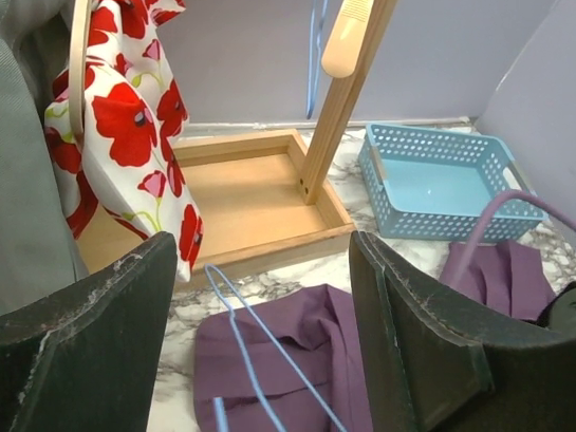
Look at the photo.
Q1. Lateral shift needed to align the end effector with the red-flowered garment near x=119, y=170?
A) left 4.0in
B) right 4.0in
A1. A

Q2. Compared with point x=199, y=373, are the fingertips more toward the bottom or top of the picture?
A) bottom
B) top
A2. B

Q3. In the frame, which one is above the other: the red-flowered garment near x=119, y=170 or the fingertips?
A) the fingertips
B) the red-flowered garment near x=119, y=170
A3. B

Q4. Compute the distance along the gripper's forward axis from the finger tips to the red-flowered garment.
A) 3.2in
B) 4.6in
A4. B

